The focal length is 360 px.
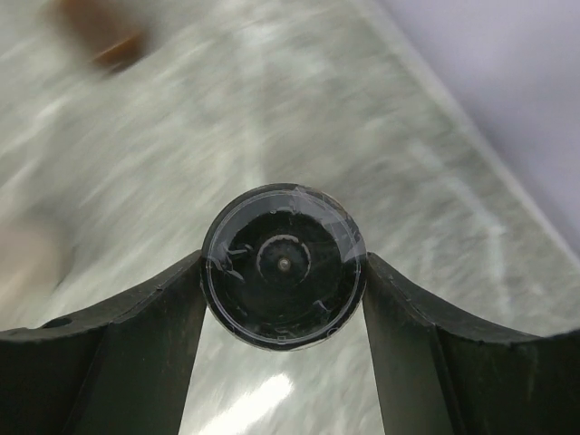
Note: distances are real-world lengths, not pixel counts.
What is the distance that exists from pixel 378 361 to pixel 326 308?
25mm

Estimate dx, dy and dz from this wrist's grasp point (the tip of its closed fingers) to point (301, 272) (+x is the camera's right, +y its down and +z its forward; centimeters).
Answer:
(0.7, 0.2, -1.8)

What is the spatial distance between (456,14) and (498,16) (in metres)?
0.04

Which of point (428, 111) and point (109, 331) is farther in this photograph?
point (428, 111)

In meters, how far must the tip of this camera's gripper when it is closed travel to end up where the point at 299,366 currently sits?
0.16

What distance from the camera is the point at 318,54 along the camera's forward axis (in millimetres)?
282

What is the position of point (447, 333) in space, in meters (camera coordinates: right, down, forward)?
(0.028, 0.022, 0.066)

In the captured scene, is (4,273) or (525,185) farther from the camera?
(525,185)

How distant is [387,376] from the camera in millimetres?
102

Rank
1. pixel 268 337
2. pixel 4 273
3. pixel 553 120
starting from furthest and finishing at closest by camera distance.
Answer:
pixel 553 120 > pixel 4 273 > pixel 268 337

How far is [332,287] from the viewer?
0.426ft

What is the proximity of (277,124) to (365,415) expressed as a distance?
23.6 cm

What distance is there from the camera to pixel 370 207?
27.8 centimetres

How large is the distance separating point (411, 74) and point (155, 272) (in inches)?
10.04

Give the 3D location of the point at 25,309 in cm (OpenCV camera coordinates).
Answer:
(-21.3, 7.3, 27.6)

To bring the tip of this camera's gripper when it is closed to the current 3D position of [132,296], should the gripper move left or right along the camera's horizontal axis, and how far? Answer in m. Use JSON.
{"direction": "left", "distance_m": 0.038}

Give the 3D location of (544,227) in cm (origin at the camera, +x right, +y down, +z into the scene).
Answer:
(19.5, 0.9, 27.9)

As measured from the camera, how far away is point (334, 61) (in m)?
0.28

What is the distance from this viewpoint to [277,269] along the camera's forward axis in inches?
5.18

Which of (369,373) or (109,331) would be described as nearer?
(109,331)

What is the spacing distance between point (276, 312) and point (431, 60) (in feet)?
0.84

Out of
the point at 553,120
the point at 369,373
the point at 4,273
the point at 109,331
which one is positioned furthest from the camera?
the point at 369,373

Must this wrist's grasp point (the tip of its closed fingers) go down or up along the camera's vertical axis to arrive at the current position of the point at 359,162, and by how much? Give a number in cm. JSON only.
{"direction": "up", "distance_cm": 6.0}

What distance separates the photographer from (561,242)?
279 millimetres

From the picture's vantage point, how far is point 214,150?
0.916 ft

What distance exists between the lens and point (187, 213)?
278 millimetres

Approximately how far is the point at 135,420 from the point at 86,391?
0.083ft
